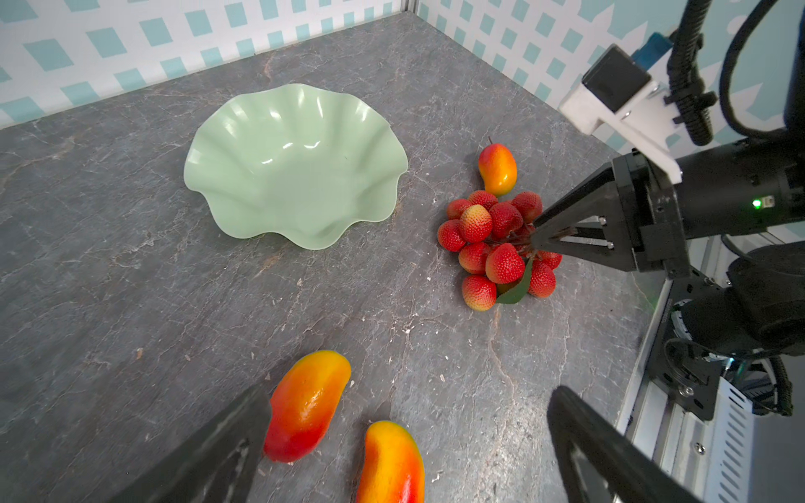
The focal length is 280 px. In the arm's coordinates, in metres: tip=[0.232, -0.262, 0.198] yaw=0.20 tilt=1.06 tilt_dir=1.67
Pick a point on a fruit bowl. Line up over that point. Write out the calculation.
Fruit bowl: at (297, 161)
Where the gripper would land: (371, 426)
Error right in the picture ≈ -0.115 m
Error up in the picture ≈ 0.285 m
Picture right, in the arm's axes = (cos(yaw), sin(yaw)) = (cos(0.20), sin(0.20)) = (0.980, 0.199)
Picture up, in the arm's axes = (-sin(yaw), cos(yaw)) = (-0.199, 0.980)
Move = error right × picture right + error up × picture up = -0.115 × (0.980, 0.199) + 0.285 × (-0.199, 0.980) = (-0.169, 0.256) m
Goal = tip + move = (0.232, -0.262) + (-0.169, 0.256) = (0.063, -0.006) m
Length of the move = √((-0.169)² + 0.256²) = 0.307 m
Already lined up (within 0.02 m)? 0.307 ≥ 0.02, so no
